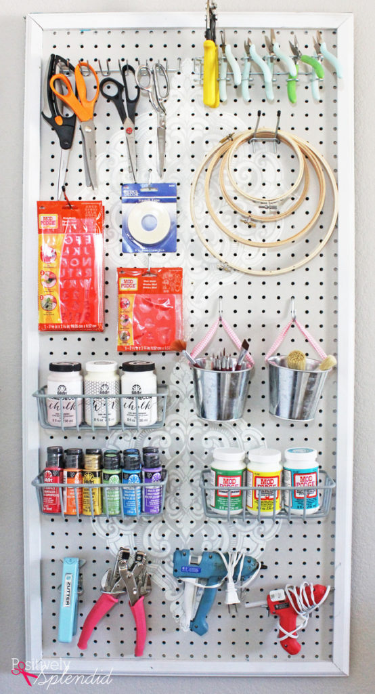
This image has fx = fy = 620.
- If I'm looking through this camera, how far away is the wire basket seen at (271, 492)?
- 109.3 centimetres
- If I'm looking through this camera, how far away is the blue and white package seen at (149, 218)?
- 114.5 centimetres
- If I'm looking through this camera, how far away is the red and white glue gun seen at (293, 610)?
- 113.9 centimetres
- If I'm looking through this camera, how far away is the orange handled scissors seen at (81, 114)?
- 113.3 centimetres
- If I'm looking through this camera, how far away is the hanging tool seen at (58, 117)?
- 114.1 centimetres
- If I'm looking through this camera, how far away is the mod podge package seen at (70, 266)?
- 114.5 centimetres
